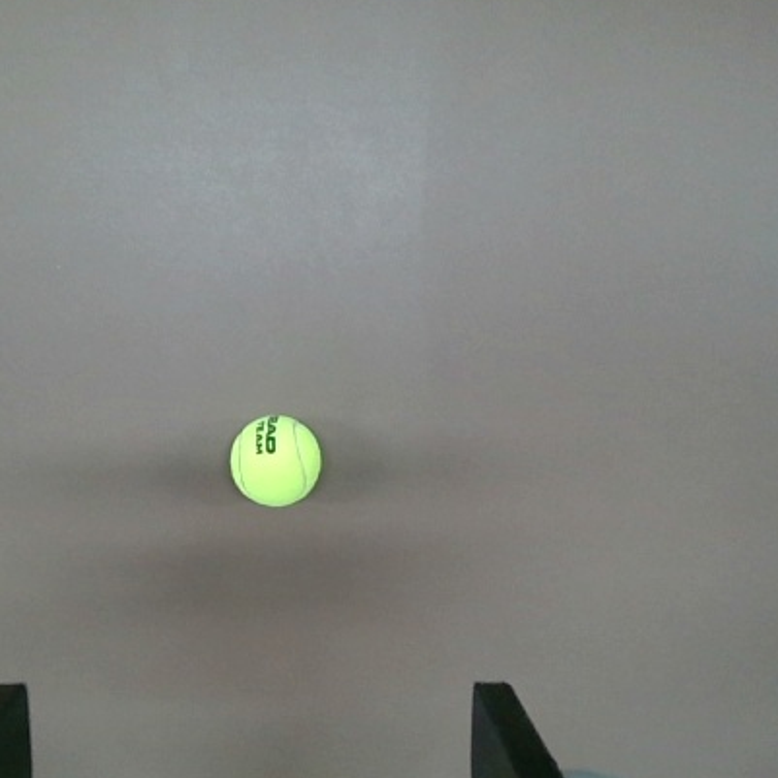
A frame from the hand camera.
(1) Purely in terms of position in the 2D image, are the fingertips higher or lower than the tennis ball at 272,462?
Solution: lower
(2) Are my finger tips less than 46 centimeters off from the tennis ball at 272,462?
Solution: yes
